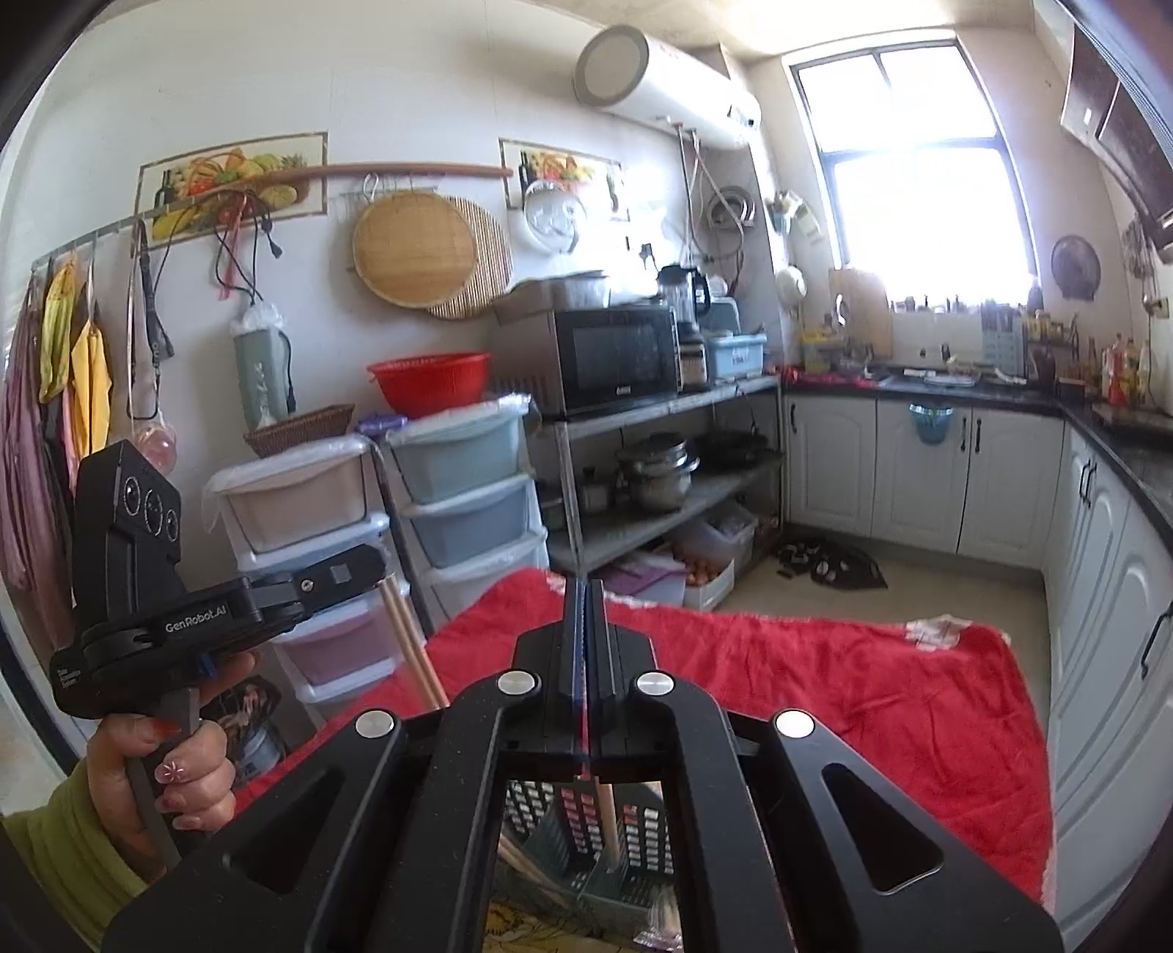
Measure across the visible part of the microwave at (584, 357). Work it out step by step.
True size: about 26.7 cm
Edge pixels: (580, 309), (589, 415)
Apparent size = sqrt((589 - 580)^2 + (415 - 309)^2) = 106 px
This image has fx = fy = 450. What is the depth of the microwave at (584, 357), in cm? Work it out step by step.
Depth = focal length * true size / apparent size = 450 * 26.7 / 106 = 113.3 cm
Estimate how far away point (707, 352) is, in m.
1.442
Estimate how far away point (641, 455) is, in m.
1.386
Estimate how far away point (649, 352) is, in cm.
119.0
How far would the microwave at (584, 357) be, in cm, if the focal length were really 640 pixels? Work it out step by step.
Depth = focal length * true size / apparent size = 640 * 26.7 / 106 = 161.2 cm
